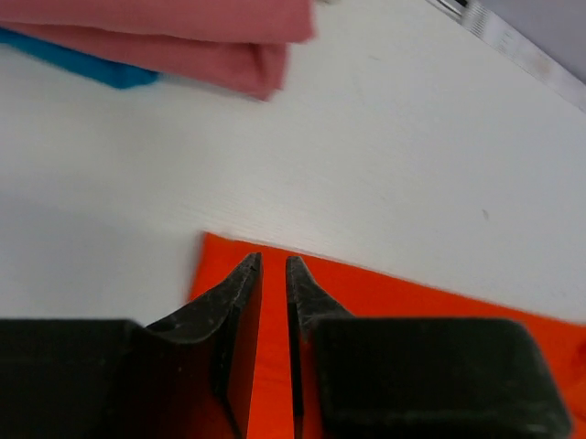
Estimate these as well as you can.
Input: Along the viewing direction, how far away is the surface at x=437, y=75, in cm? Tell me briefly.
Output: 36 cm from the camera.
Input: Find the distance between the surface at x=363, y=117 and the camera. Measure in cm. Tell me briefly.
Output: Looks like 33 cm.
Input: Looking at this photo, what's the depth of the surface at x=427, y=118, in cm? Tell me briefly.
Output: Close to 35 cm.
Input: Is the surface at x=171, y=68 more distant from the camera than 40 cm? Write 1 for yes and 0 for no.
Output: 0
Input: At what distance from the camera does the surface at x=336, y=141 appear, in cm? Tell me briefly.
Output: The camera is 32 cm from the surface at x=336, y=141.
